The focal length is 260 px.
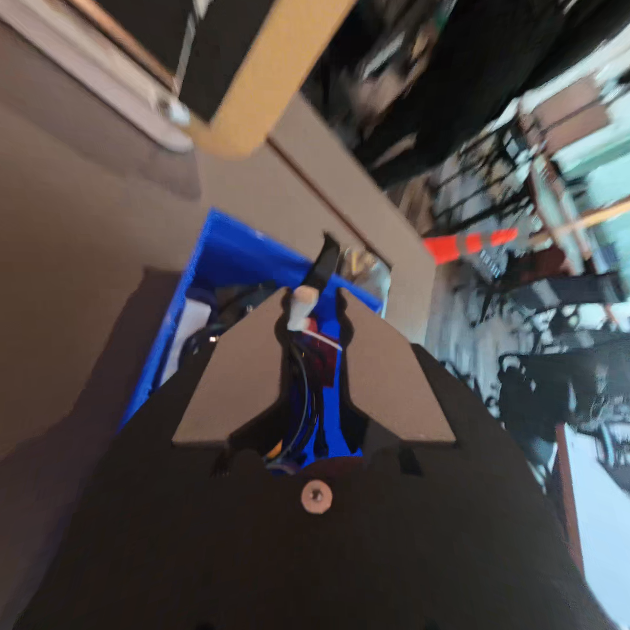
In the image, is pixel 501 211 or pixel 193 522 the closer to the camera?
pixel 193 522

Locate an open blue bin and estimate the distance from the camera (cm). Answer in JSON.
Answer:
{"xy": [238, 252], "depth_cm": 25.1}

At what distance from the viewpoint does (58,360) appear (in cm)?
21.1

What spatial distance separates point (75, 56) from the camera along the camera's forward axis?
270 millimetres

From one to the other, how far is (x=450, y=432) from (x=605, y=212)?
242.01 inches

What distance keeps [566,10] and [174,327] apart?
5.422 ft

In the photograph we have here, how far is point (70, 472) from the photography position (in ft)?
0.658

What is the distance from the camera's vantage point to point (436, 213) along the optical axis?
8.664 ft

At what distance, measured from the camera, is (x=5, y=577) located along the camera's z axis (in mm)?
172

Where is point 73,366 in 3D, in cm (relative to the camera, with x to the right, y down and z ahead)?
(-19.7, 4.2, 21.6)

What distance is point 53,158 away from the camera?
0.791ft

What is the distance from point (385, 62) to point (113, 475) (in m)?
2.103

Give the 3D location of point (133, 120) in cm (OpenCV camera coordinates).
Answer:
(-20.0, -21.3, 29.0)

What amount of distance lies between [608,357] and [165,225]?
2100 millimetres

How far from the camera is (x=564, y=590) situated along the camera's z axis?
0.041 metres

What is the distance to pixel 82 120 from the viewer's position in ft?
0.864

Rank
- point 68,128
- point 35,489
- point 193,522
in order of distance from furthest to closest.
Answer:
point 68,128
point 35,489
point 193,522

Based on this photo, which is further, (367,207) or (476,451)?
(367,207)
